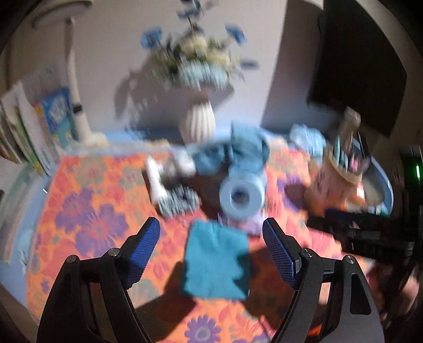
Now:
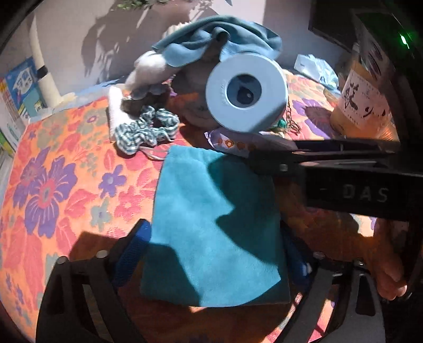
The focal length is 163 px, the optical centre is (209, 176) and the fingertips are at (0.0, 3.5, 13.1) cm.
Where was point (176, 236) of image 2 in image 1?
[196, 267]
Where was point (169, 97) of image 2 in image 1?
[191, 178]
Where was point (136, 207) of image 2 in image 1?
[174, 251]
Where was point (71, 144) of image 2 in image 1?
[117, 195]
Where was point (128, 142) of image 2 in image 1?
[168, 211]
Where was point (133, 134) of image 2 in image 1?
[171, 206]
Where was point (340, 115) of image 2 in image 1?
[309, 193]
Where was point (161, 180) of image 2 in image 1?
[189, 237]
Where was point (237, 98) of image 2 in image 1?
[235, 197]
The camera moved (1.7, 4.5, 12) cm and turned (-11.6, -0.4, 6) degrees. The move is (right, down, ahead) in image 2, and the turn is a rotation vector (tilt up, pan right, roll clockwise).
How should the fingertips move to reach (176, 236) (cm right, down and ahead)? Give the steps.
Same point in image 1: (196, 267)
Lens distortion: too large to triangulate
Depth by eye: about 10.3 cm
Right of the camera: about -2.3 cm
Down from the camera: about 4.0 cm
From the fingertips = (right, down, depth) - fingertips = (-2.3, 4.0, 10.3) - (0.0, 3.5, 13.1) = (-2.3, 0.5, -2.8) cm
If I closed now, would that point be between the fingertips? maybe
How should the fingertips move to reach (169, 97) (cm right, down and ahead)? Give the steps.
Same point in image 1: (191, 178)
Lens distortion: too large to triangulate
Depth by eye: about 17.8 cm
Right of the camera: about -5.0 cm
Down from the camera: about -9.6 cm
From the fingertips = (right, down, depth) - fingertips = (-5.0, -9.6, 17.8) - (0.0, 3.5, 13.1) = (-5.0, -13.1, 4.7) cm
If I closed now, would that point be between the fingertips? no
